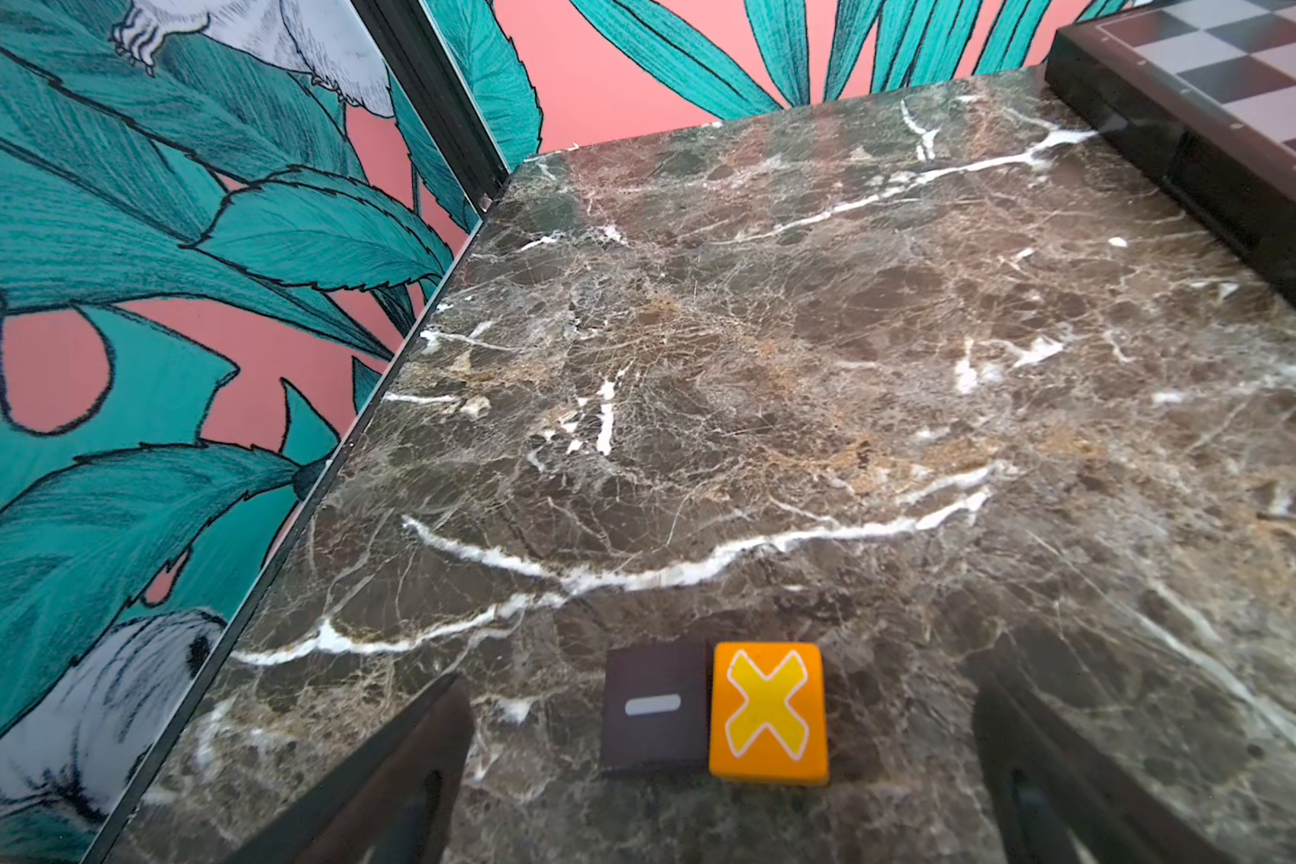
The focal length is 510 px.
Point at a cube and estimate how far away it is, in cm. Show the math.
Pixel: (765, 743)
Edge pixels: (711, 712), (824, 714)
Span in pixels = √((824 − 711)² + (714 − 712)²) = 113 px
Actual span ≈ 2.8 cm
Depth = focal length × actual span ÷ span in pixels = 510 × 2.8 ÷ 113 = 12.6 cm
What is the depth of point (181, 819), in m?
0.162
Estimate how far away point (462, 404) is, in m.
0.250
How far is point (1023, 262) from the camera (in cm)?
22.7
